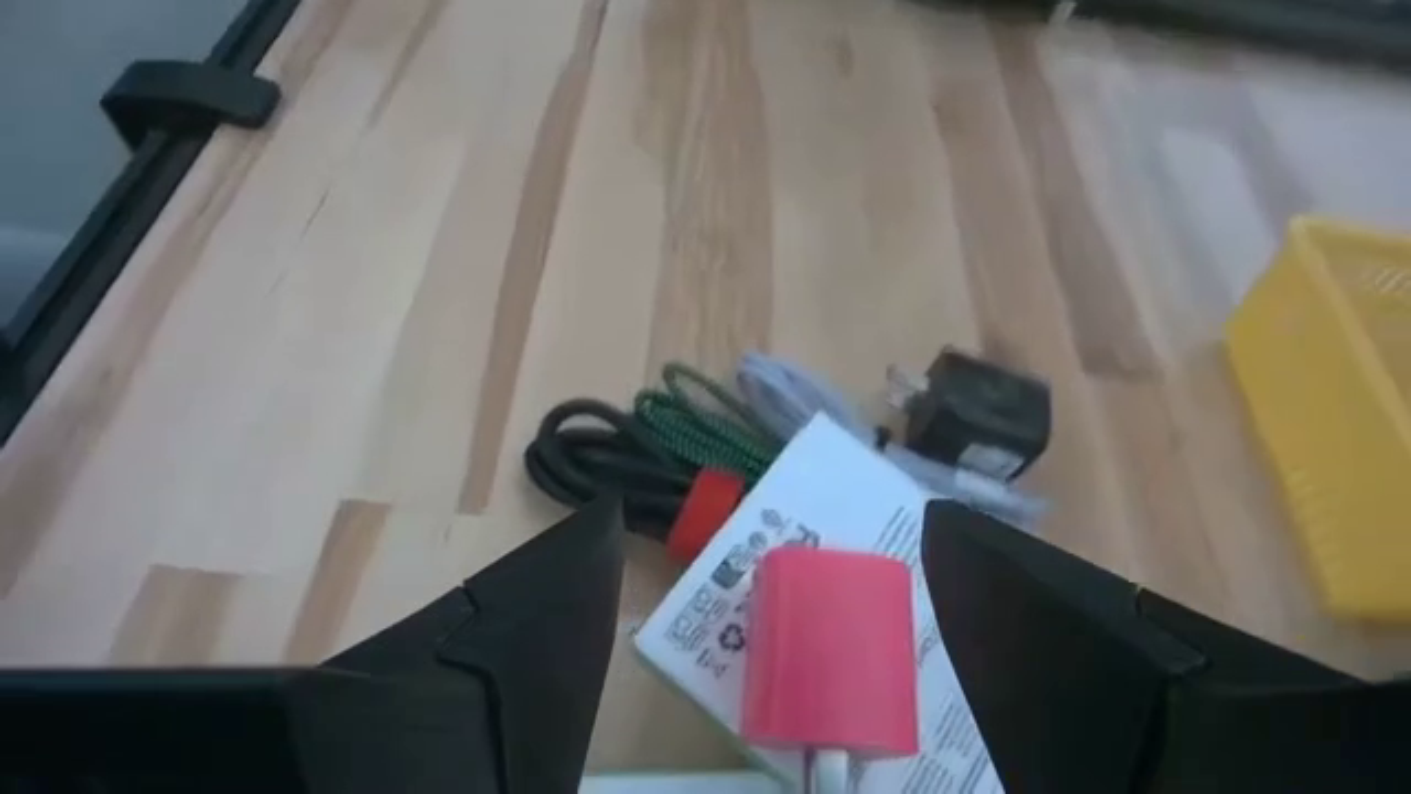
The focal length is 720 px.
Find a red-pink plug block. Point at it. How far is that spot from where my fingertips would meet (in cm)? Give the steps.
Where the fingertips would meet: pixel (778, 523), depth ≈ 10.9 cm
Red-pink plug block: pixel (830, 669), depth ≈ 13.9 cm
Ahead = object depth − fingertip depth = 13.9 − 10.9 = 3.0 cm
Right of the fingertips ≈ 1.3 cm
Down from the fingertips ≈ 3.4 cm
Total distance = √(ahead² + right² + down²) = √(3.0² + 1.3² + 3.4²) = 4.7 cm
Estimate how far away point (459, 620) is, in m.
0.067
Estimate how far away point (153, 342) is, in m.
0.235
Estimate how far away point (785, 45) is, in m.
0.387
